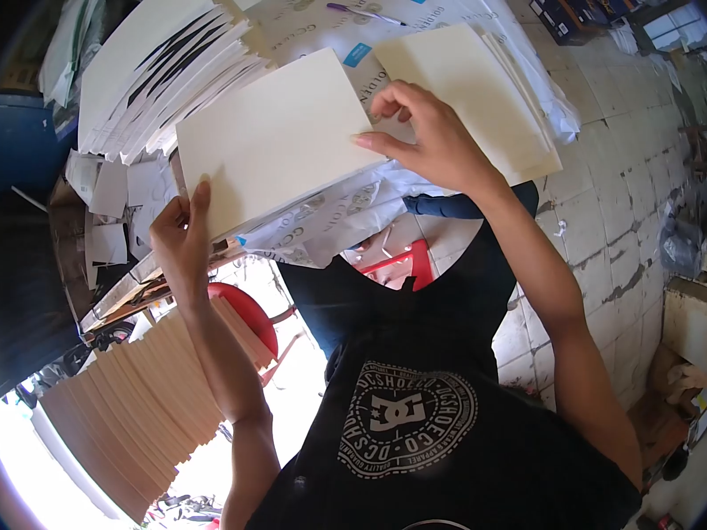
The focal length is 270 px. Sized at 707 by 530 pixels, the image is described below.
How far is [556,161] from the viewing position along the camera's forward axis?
0.974ft

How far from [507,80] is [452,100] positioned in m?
0.104

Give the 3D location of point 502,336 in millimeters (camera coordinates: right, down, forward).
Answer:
(673, 328, 1067)

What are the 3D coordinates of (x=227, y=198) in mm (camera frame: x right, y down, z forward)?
(-136, -71, 262)

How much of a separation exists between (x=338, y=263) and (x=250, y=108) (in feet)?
1.190

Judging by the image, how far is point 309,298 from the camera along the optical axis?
511 millimetres

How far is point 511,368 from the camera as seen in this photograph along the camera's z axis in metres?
1.096

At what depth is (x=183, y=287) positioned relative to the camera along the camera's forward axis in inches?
9.25

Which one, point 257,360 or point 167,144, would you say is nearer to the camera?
point 167,144

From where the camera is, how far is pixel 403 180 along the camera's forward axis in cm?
36.1

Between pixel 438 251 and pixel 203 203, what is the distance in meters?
0.908

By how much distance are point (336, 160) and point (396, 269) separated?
2.689 ft

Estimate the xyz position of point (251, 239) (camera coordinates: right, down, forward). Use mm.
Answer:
(-163, -39, 409)

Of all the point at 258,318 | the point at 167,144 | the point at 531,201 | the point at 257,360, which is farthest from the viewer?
the point at 258,318

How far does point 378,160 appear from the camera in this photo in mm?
246

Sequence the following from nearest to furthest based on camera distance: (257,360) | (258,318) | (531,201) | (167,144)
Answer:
(167,144) < (531,201) < (257,360) < (258,318)

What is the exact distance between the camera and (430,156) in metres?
0.213

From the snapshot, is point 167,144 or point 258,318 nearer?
point 167,144

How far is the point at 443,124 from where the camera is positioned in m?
0.201

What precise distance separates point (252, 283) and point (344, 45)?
101.0 cm

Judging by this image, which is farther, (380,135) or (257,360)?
(257,360)

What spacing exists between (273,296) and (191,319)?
2.884 feet

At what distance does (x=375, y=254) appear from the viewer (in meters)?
1.031
